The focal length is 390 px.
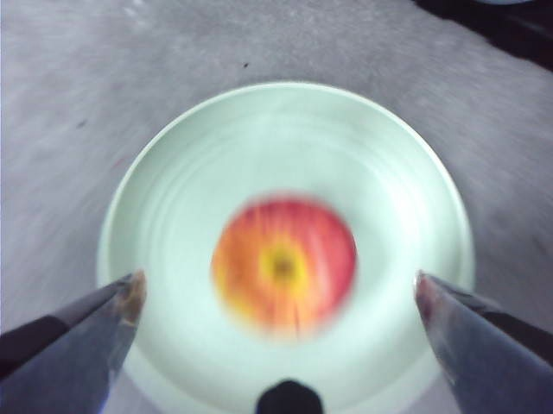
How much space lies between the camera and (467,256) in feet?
0.669

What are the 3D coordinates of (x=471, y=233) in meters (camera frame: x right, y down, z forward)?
(0.110, 0.016, 0.229)

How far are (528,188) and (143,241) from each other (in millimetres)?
236

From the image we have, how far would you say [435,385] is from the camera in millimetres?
212

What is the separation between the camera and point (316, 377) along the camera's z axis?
0.215 m

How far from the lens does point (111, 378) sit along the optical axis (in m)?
0.108

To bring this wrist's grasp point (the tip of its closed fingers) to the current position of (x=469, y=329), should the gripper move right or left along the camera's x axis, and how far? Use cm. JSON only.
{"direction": "right", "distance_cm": 4.9}

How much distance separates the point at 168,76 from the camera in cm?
27.6

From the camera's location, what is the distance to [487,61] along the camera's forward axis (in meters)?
0.254

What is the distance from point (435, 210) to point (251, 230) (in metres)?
0.110

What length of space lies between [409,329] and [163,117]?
20.5 centimetres

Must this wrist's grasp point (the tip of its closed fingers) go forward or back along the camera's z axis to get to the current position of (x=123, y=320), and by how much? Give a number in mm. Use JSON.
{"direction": "back", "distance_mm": 21}

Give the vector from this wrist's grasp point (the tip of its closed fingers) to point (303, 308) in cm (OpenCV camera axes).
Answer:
(0.9, 1.8, 3.4)

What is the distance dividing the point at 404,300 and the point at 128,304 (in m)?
0.156

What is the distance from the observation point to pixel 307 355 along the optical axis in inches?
8.60

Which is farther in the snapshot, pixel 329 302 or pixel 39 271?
pixel 39 271

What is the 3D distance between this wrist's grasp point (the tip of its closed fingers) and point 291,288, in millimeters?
35

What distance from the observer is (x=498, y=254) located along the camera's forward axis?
0.736 feet

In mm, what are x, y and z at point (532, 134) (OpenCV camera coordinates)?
(152, -44, 239)

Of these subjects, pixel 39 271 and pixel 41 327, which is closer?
pixel 41 327

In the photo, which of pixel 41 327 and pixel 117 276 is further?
pixel 117 276

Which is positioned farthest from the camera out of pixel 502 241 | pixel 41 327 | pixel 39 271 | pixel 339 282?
pixel 39 271

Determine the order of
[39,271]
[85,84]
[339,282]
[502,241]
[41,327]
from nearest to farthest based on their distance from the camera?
[41,327]
[339,282]
[502,241]
[39,271]
[85,84]

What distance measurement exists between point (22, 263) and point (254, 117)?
0.579 feet

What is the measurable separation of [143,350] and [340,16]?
25.1cm

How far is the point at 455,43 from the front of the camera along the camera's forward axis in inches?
10.23

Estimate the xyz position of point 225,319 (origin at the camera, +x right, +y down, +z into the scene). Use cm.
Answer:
(-3.4, 6.7, 22.7)
